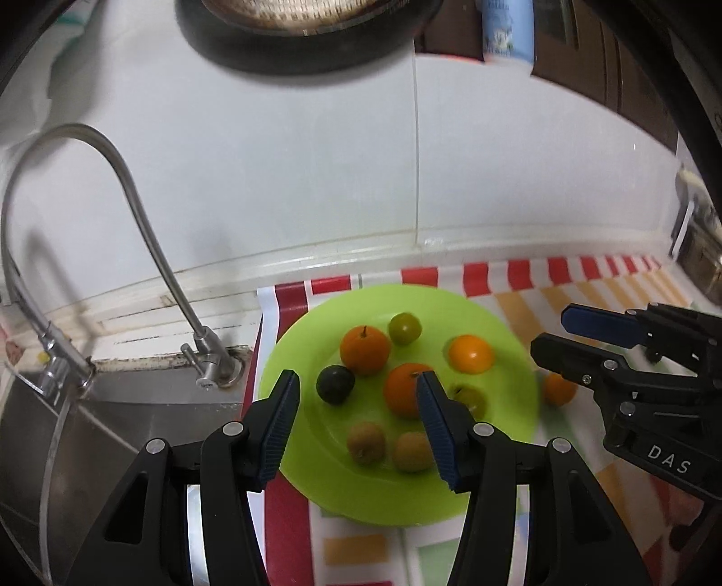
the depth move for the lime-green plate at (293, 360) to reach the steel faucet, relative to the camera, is closer
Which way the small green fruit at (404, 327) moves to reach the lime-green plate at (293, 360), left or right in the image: left.
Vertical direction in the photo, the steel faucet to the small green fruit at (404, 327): down.
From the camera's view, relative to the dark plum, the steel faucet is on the left.
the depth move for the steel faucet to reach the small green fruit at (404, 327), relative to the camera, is farther
